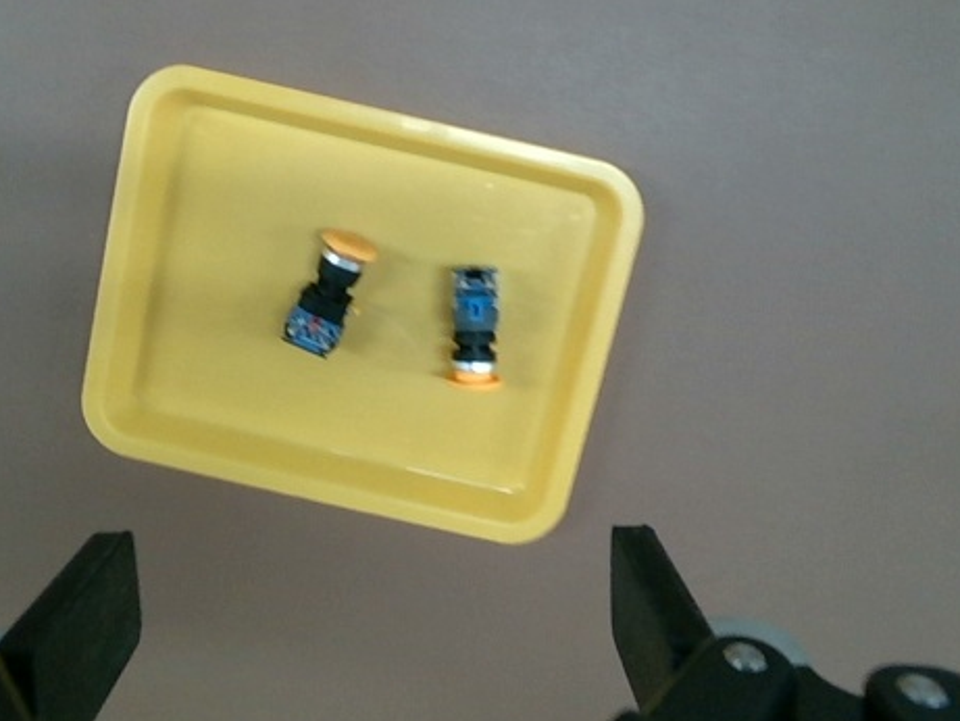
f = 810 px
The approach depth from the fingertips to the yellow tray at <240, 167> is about 0.384 m.
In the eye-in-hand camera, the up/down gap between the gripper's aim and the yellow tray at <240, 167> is 0.070 m up.
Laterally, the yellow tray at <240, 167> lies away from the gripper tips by 0.110 m left.
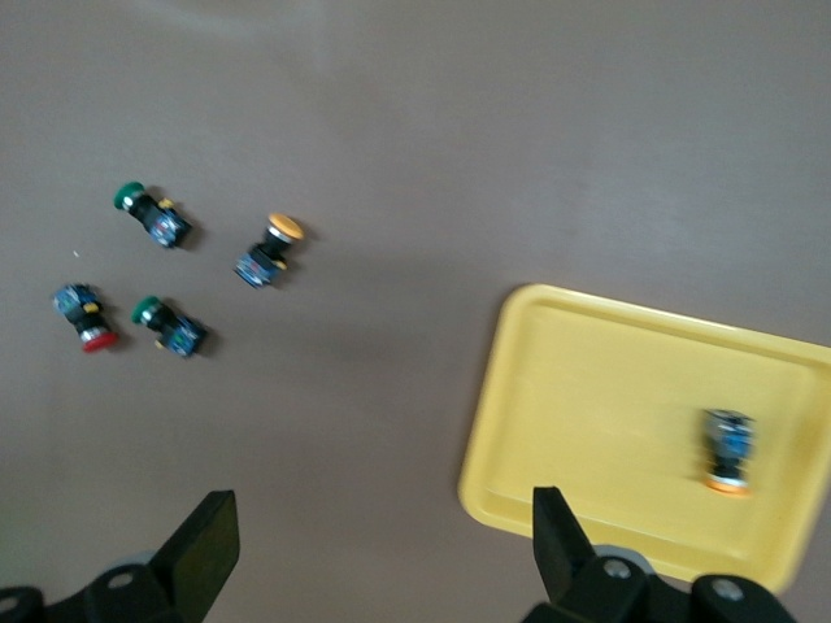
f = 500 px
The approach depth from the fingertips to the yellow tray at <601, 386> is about 0.349 m.
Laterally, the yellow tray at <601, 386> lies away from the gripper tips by 0.204 m right.
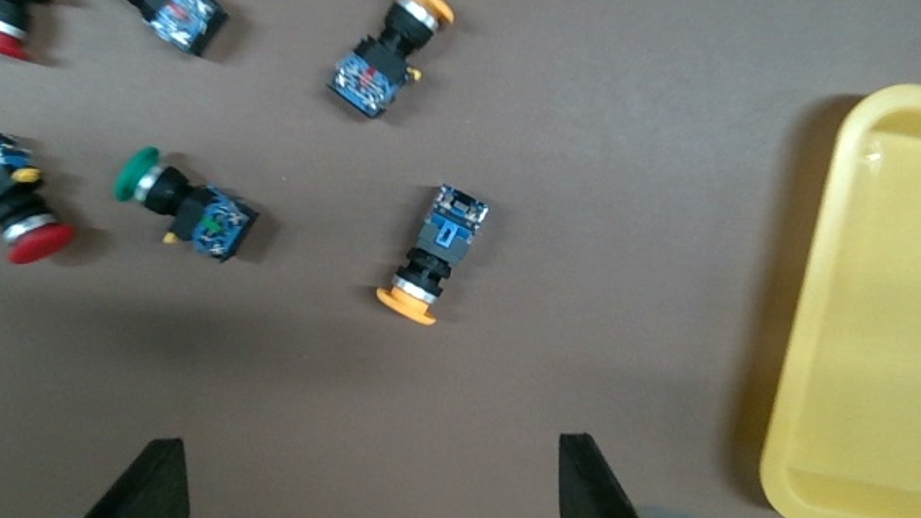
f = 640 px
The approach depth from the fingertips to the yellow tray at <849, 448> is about 0.213 m.
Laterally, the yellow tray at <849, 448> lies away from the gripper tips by 0.283 m right.
